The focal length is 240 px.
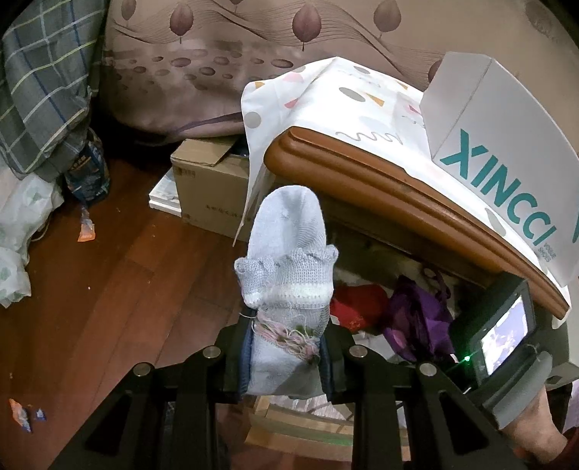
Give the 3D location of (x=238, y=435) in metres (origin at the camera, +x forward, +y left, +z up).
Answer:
(0.372, 0.112, -0.439)

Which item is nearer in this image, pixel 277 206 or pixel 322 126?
pixel 277 206

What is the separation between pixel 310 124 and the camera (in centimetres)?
15.3

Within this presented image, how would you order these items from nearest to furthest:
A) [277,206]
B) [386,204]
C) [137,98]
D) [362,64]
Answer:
[277,206], [386,204], [362,64], [137,98]

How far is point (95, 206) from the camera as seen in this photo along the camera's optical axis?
608mm

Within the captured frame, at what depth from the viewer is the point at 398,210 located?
0.146 meters

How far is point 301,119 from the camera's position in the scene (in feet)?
0.518

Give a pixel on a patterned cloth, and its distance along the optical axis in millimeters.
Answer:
(325, 94), 200 millimeters

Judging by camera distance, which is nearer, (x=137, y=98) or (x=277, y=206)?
(x=277, y=206)

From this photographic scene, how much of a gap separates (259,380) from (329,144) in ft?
0.459

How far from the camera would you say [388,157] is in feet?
0.493

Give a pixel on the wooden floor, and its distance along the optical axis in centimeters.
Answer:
[107,277], 49.8 centimeters

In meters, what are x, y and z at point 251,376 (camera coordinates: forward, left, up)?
(0.086, 0.016, -0.060)

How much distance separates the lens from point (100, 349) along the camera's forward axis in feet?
1.279

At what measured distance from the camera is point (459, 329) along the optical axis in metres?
0.143

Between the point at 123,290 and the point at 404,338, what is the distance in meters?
0.628

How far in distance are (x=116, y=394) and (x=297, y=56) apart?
55.4cm

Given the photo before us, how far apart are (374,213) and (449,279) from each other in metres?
0.373

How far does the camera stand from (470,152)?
14.8cm
